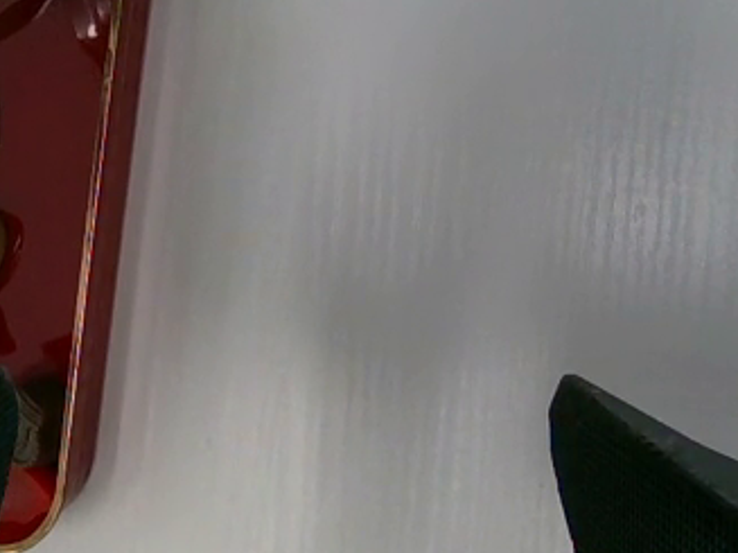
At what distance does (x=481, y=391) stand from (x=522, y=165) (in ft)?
0.172

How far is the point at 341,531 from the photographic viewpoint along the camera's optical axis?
0.224m

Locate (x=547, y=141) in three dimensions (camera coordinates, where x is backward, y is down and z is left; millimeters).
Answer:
(-198, -30, -39)

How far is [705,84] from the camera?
185mm

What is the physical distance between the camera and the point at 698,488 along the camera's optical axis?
9.9 cm

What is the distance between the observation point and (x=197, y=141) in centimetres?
23.5

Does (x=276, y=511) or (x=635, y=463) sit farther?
(x=276, y=511)

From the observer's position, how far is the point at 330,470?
0.224 m

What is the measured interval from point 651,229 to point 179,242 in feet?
0.396

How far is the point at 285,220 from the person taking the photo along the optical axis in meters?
0.225

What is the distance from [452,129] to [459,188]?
0.014 meters

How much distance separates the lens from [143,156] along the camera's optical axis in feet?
0.794

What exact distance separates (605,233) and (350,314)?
0.209 ft

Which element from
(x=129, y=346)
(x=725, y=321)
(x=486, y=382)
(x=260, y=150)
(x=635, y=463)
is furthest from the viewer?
(x=129, y=346)

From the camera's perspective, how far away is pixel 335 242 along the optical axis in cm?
22.0

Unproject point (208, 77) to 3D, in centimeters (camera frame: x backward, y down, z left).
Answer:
(-23.2, -5.3, 4.3)

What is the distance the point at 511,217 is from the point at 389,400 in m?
0.053

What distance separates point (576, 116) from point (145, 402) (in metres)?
0.139

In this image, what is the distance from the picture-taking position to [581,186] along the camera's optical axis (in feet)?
0.643

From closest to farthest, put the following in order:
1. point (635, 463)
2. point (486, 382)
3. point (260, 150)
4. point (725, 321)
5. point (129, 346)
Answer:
1. point (635, 463)
2. point (725, 321)
3. point (486, 382)
4. point (260, 150)
5. point (129, 346)

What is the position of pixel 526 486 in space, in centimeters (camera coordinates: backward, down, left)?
(-20.4, 4.8, -3.6)

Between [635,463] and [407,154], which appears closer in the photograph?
[635,463]
